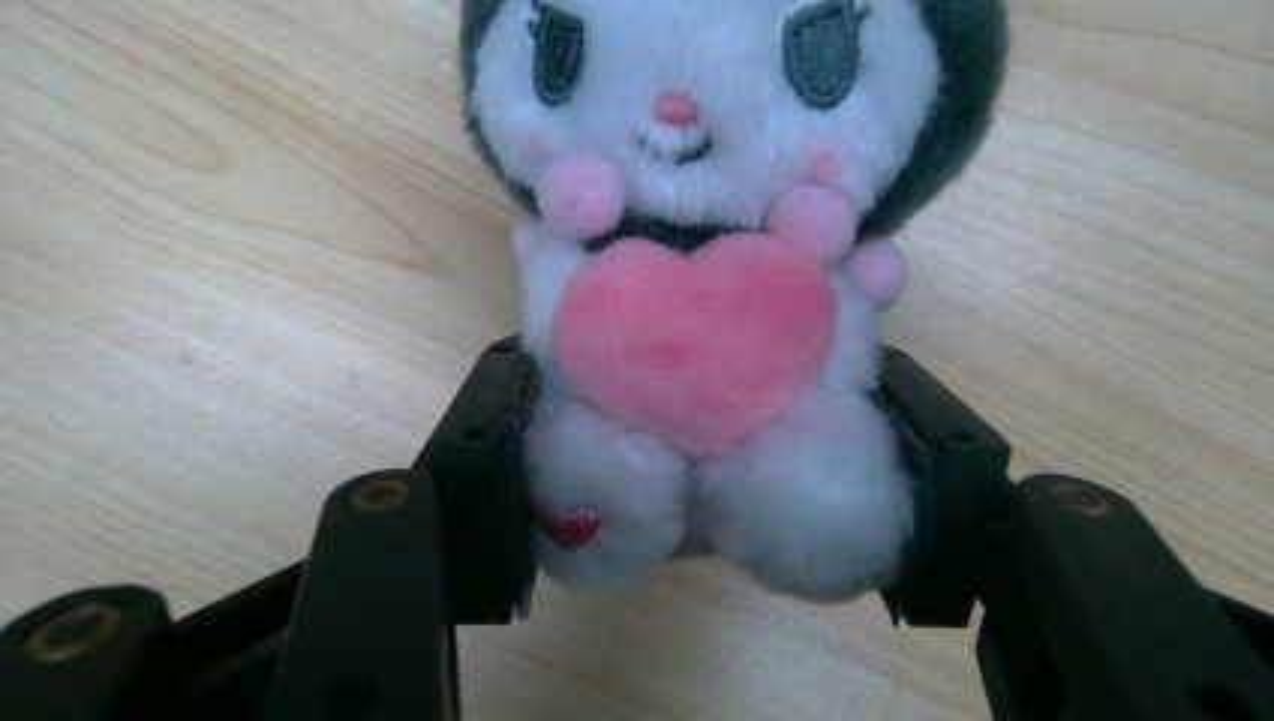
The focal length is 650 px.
Would a 4 centimetres gap between the fingers be wide enough for the pink heart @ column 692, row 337? Write 1 for yes and 0 for no.
Answer:
1
Where the pink heart @ column 692, row 337 currently is, that's where the small plush toy @ column 719, row 136 should go; what's the move in the camera's left/right, up/down and forward/back directions? (Unit: centimeters)
Answer:
left: 0.3 centimetres, down: 1.9 centimetres, back: 0.1 centimetres
